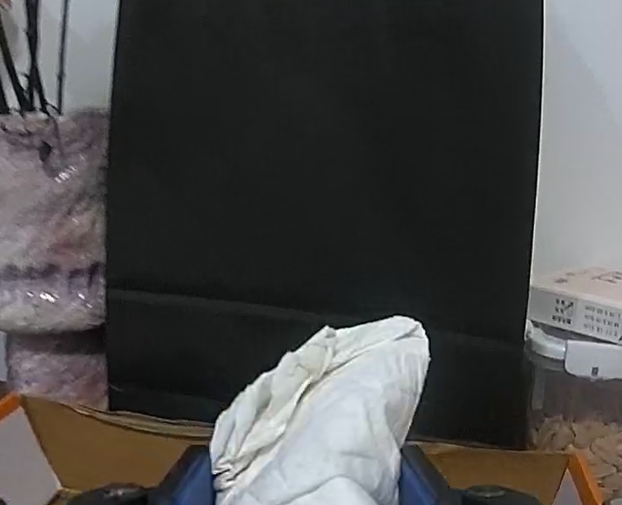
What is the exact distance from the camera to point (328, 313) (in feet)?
1.15

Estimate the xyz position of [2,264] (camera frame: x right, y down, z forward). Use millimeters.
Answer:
(-199, 5, 385)

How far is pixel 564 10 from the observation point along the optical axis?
0.39m

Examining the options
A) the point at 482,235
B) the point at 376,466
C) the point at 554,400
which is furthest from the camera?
the point at 554,400

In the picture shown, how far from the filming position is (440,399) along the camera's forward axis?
0.34 meters

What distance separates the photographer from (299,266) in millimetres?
352

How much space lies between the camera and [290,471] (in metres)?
0.12

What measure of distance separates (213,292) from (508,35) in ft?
0.70

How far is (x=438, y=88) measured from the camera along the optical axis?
30.9cm

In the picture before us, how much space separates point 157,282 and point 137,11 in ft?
0.54

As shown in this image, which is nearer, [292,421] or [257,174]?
[292,421]

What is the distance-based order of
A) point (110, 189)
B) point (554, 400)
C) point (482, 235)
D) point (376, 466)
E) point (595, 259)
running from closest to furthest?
point (376, 466) < point (482, 235) < point (554, 400) < point (110, 189) < point (595, 259)

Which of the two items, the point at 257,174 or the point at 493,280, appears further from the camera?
the point at 257,174

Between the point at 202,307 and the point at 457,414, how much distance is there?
0.16 meters

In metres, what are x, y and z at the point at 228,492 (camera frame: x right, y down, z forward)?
(-0.016, 0.047, 0.121)

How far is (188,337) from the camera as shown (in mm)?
377

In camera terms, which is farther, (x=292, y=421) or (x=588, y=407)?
(x=588, y=407)

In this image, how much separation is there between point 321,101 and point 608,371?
0.20m

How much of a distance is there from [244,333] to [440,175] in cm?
14.2

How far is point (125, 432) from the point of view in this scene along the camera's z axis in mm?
346

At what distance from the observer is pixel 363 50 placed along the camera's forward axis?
0.32 m

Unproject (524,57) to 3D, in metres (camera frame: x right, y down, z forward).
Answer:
(0.101, -0.094, 0.287)

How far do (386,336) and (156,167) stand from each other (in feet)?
0.80
